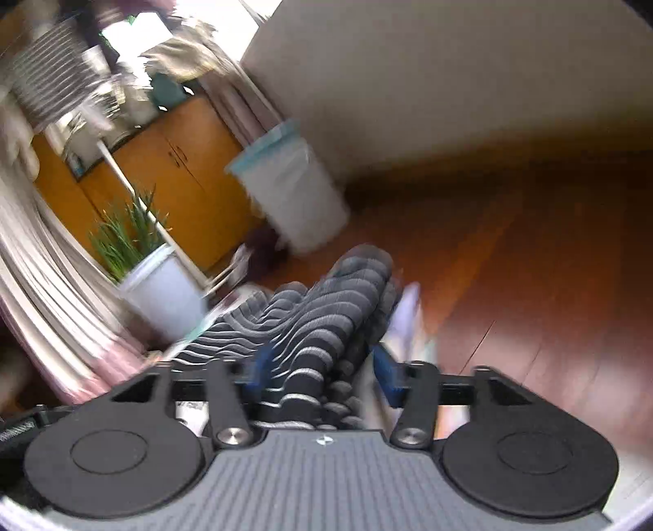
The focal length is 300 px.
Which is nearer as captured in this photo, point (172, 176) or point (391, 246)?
point (391, 246)

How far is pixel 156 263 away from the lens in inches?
45.48

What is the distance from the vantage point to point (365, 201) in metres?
1.262

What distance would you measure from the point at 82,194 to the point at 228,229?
2.892 ft

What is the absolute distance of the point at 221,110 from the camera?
1467 millimetres

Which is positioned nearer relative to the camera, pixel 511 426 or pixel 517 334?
pixel 511 426

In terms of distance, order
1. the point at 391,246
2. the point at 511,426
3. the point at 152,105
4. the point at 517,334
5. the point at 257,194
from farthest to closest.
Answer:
1. the point at 152,105
2. the point at 257,194
3. the point at 391,246
4. the point at 517,334
5. the point at 511,426

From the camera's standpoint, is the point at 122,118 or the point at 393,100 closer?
the point at 393,100

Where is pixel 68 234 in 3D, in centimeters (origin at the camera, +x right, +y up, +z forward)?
(-124.2, 20.6, 110.3)

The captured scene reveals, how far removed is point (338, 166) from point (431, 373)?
1331 mm

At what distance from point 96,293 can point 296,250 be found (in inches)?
35.70

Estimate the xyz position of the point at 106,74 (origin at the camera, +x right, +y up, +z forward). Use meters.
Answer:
(-1.197, 1.123, 1.087)

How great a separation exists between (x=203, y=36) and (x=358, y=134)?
1.081m

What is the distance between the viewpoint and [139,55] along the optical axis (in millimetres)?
1088

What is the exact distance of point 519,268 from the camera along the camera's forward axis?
0.437m

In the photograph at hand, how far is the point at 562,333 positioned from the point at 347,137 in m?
1.081

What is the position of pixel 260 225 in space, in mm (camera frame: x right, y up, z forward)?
(-321, 266, 1567)

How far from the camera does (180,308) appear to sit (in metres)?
1.212

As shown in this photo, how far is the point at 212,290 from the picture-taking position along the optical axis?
131.4cm

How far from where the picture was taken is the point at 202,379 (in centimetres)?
8.2

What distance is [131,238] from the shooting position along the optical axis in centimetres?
130.9

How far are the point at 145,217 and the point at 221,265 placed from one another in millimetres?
470

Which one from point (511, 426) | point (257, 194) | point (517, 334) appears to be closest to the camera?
point (511, 426)
